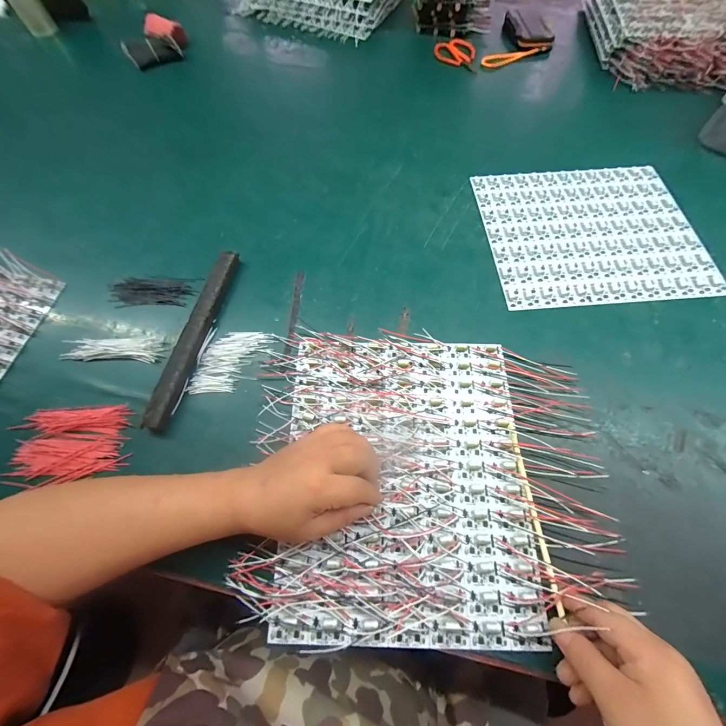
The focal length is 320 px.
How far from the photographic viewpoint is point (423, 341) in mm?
387

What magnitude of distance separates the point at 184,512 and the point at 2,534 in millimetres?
133

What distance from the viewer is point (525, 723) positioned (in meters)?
0.385

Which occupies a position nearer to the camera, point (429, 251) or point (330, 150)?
point (429, 251)

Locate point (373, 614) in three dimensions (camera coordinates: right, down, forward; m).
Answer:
(0.009, 0.221, 0.284)

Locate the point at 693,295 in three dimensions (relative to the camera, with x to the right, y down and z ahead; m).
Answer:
(0.431, -0.088, 0.421)

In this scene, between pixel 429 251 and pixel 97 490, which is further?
pixel 429 251

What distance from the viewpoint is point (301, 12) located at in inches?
27.40

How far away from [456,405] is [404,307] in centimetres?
13.9

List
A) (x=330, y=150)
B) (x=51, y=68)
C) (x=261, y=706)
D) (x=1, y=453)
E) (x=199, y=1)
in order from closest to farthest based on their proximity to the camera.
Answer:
1. (x=261, y=706)
2. (x=1, y=453)
3. (x=330, y=150)
4. (x=51, y=68)
5. (x=199, y=1)

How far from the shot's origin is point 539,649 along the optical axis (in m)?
0.275

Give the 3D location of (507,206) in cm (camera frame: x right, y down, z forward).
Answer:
(21.6, -23.4, 48.4)

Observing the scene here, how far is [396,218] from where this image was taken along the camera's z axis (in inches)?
18.68

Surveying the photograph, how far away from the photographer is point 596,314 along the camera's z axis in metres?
0.404

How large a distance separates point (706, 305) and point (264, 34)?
0.968 meters

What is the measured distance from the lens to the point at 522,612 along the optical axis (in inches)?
11.31

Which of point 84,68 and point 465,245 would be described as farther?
point 84,68

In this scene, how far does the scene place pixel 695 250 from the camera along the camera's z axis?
446mm

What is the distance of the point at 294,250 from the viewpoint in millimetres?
452

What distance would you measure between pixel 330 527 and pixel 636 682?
0.751 ft

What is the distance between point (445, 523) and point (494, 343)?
0.703 feet

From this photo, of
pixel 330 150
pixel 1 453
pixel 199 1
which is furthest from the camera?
pixel 199 1

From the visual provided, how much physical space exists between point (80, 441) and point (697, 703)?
1.769 feet
